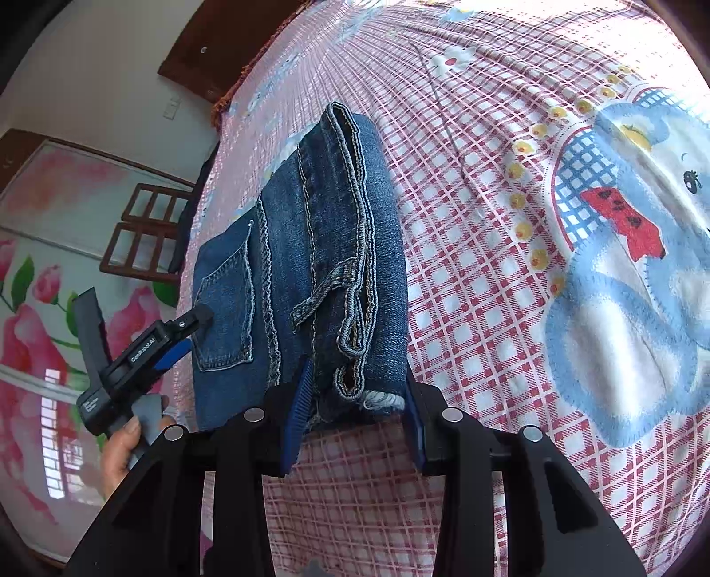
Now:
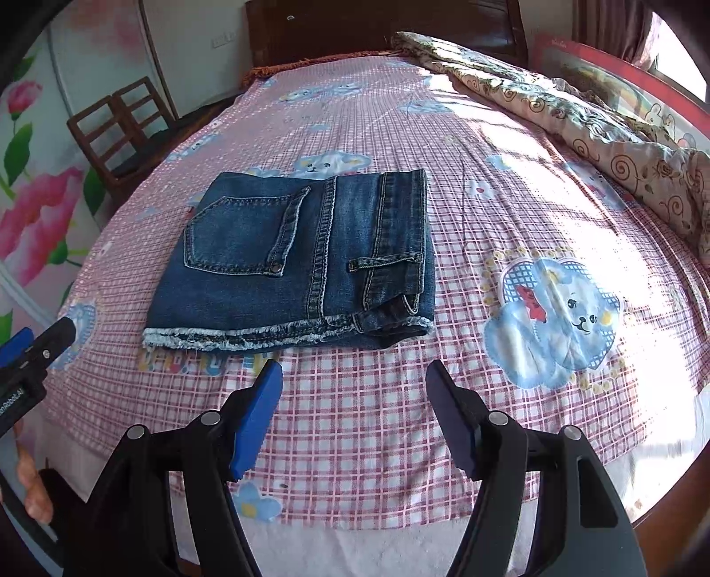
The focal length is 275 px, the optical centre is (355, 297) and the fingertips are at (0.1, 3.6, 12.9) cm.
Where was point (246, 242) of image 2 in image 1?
[230, 321]
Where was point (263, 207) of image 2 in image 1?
[233, 269]
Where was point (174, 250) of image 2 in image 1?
[193, 357]
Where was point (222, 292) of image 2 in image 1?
[226, 393]
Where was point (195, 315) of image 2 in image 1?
[220, 420]
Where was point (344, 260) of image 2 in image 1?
[287, 316]
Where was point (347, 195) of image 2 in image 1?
[274, 210]
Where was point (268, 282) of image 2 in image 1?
[248, 371]
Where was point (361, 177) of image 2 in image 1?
[279, 172]
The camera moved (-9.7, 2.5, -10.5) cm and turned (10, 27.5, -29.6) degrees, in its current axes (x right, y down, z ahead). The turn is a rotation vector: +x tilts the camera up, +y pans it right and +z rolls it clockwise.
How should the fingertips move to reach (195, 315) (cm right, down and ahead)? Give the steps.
Same point in image 1: (220, 420)
Lens distortion: too large to triangulate
Estimated depth ~ 19.9 cm
Right of the camera ~ -13.2 cm
Down from the camera ~ 1.5 cm
From the fingertips = (right, down, depth) - fingertips = (-13.2, 1.5, 19.9) - (0.1, 3.6, 12.9) = (-13.3, -2.1, 7.0) cm
Is that point where the fingertips would close? no
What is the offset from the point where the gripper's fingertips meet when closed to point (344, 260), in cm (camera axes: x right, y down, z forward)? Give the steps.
Same point in image 1: (287, 316)
Lens distortion: small
Without the rotation = (287, 316) rotated by (-10, -27.5, 29.6) degrees = (101, 287)
Parallax in x = 101 - 344 = -243 px
Pixels from centre = 101 - 355 = -254 px
Depth = (focal length * move right - pixels from centre * move ahead) / parallax = (275 * (-9.7) - (-254) * (-10.5)) / (-243) = (-2667.5 - 2667) / (-243) = -5334.5 / (-243) = 22.0 cm
Right of the camera = (x - centre x) * depth / focal length = (344 - 355) * 22.0 / 275 = -0.9 cm
Down from the camera = (y - centre y) * depth / focal length = (260 - 297) * 22.0 / 275 = -3.0 cm
From the fingertips = (right, down, depth) - fingertips = (-0.9, -3.0, 22.0) - (0.1, 3.6, 12.9) = (-1.0, -6.6, 9.1) cm
Is that point where the fingertips would close? no
